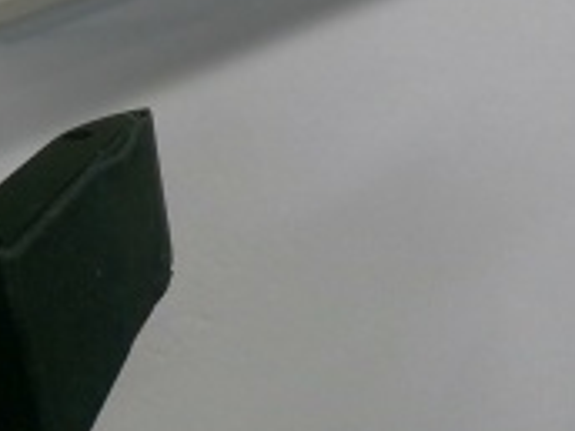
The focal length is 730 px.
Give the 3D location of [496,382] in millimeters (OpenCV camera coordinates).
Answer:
(59, 47, 201)

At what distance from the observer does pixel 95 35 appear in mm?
254

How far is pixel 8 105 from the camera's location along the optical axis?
9.50 inches

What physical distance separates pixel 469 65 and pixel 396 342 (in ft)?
0.342

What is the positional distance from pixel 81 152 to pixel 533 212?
0.545 ft

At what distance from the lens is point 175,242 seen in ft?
0.724

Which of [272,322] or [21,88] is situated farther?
[21,88]

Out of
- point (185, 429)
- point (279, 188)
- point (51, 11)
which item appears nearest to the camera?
point (185, 429)

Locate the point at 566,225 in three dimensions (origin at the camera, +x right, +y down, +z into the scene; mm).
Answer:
(89, 3, 222)

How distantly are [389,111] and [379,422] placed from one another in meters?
0.101

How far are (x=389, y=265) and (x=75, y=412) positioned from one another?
0.142m

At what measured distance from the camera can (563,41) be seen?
25.4 centimetres

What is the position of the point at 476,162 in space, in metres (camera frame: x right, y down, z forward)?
(0.062, -0.017, 0.232)

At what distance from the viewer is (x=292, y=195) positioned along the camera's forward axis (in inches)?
8.93

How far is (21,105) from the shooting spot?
241mm

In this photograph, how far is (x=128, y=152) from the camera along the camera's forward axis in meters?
0.097

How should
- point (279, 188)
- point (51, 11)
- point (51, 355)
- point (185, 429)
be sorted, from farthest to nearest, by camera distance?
point (51, 11) → point (279, 188) → point (185, 429) → point (51, 355)

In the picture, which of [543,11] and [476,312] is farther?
[543,11]

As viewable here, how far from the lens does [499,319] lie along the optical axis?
0.209 meters

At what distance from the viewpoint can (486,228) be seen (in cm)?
22.1

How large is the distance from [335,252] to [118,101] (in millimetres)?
87

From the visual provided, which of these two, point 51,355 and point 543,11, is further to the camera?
point 543,11

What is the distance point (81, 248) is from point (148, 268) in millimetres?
16
